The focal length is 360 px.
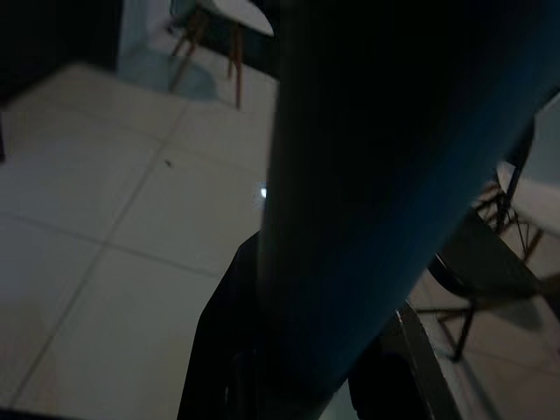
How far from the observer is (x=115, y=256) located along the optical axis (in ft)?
2.979

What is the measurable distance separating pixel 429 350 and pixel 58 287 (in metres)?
0.928

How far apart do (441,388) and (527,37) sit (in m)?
0.056

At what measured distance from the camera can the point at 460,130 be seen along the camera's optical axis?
0.046 m

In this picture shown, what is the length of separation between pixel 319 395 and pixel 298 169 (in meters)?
0.048

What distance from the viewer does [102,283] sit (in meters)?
0.851

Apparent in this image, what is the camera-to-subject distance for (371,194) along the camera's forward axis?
0.050 metres

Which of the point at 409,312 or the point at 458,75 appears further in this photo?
the point at 409,312

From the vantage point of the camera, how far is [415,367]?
0.208 feet

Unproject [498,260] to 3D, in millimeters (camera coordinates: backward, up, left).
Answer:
(-920, -135, -567)

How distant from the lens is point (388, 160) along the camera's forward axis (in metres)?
0.048

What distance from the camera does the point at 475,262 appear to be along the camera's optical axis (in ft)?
2.835

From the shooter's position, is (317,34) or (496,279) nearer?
(317,34)

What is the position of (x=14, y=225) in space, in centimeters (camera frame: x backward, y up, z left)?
(-85.7, -4.0, 64.5)

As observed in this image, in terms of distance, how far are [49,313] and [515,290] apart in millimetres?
1081

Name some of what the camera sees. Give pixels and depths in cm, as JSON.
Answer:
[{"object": "foam handle", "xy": [376, 176], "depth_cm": 4.9}]

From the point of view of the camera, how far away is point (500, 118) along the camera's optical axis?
0.046 metres
